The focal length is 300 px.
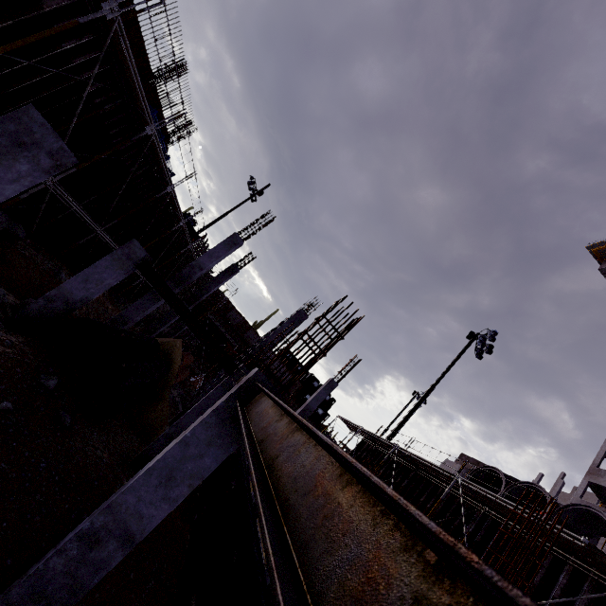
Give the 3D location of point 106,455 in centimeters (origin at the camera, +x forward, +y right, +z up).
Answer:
(729, -473, -368)

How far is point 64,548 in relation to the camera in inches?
139

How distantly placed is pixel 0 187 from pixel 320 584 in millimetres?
6140

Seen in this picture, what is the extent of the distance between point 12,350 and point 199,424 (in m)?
5.87

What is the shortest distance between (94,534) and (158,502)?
0.74 m

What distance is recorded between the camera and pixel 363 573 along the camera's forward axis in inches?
31.6

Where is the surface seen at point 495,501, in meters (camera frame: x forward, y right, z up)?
(9.41, 5.99, -6.16)

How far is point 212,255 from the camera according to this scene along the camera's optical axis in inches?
574

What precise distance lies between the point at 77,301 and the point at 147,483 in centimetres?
684

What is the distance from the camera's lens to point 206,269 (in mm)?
14688

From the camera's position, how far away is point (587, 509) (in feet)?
29.9

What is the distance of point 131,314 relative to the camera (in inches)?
523

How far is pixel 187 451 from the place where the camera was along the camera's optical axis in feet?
13.1

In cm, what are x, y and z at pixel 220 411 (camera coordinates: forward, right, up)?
(419, -115, -150)

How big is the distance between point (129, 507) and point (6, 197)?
478 centimetres

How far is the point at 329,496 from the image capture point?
3.89 feet

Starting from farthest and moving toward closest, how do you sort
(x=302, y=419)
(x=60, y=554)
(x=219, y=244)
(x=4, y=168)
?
(x=219, y=244) > (x=4, y=168) > (x=60, y=554) > (x=302, y=419)

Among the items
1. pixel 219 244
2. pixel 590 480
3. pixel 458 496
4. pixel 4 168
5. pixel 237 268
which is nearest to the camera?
pixel 4 168

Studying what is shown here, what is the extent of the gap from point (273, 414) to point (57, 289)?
8669 millimetres

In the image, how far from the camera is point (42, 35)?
269 inches

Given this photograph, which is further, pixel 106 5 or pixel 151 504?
pixel 106 5

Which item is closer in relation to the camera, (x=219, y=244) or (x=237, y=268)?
(x=219, y=244)

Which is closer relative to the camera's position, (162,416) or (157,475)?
(157,475)
